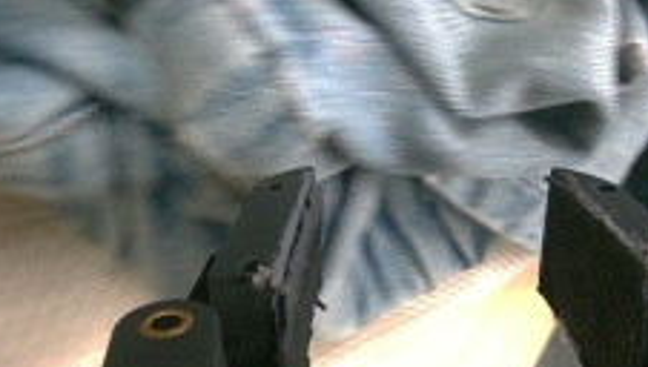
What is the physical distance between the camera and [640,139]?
171mm

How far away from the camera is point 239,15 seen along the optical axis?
4.90 inches

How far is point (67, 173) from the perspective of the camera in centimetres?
13.2

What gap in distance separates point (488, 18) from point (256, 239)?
0.089 m

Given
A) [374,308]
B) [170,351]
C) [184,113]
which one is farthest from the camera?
[374,308]

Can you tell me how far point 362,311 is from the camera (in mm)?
177

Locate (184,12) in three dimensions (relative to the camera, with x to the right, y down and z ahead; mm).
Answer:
(-28, -35, 128)

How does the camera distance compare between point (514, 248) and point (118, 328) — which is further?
point (514, 248)

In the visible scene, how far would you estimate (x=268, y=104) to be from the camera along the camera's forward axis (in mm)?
116

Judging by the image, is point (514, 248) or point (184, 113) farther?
point (514, 248)

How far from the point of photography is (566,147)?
16.3cm

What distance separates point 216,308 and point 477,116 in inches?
3.72

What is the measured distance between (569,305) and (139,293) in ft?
0.300

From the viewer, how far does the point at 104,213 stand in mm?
130

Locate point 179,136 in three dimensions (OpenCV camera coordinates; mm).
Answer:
(-27, -9, 119)

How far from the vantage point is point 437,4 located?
0.445 ft

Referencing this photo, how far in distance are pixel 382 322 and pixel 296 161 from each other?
91 mm

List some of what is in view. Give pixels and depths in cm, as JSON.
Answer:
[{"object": "cloth", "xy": [345, 21], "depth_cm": 12.3}]
